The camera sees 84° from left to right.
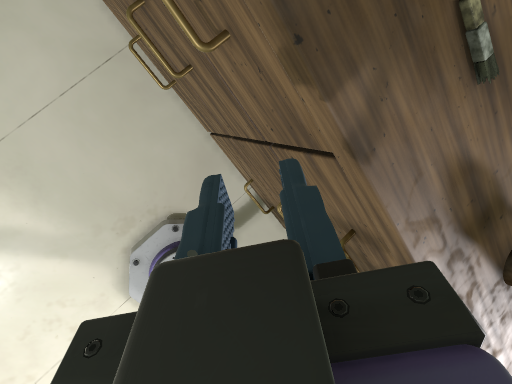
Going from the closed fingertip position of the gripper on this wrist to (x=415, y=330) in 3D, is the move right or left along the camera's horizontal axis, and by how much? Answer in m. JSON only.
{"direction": "right", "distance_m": 0.033}

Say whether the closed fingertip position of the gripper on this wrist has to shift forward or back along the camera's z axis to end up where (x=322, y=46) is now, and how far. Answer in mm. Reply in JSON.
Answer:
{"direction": "forward", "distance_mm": 53}

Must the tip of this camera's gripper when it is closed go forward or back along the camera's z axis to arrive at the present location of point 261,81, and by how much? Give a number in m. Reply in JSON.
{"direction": "forward", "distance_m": 0.176}

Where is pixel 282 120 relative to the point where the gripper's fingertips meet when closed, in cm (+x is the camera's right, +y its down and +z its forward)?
(3.5, -9.1, 20.9)

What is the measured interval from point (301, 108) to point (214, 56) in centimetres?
16.9

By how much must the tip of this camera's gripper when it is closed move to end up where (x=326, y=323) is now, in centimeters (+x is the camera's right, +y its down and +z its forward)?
(1.6, 3.1, -9.6)

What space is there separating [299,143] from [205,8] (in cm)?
19.1

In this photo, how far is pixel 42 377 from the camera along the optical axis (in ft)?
3.09

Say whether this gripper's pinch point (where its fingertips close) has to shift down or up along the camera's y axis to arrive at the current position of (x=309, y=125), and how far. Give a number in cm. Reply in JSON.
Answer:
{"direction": "up", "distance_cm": 7.3}

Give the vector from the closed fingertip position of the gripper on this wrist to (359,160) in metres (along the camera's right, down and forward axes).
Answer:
(0.093, -0.026, 0.093)

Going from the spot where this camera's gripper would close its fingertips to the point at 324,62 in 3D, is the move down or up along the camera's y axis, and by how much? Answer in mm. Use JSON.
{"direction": "up", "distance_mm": 96}

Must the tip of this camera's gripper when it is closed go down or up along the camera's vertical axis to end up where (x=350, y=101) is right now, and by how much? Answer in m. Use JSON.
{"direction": "up", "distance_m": 0.072}

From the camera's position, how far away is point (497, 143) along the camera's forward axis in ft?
1.06

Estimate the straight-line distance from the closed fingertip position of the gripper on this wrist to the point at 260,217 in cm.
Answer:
97.3

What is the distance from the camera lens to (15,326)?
2.871 ft

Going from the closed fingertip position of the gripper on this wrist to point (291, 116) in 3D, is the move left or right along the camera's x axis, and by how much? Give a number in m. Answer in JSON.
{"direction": "right", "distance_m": 0.043}

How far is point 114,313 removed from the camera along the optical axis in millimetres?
986

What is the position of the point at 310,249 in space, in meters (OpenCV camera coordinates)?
(0.018, 0.019, 0.093)

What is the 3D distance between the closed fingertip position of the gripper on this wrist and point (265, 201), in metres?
0.80

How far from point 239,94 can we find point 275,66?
0.476 ft
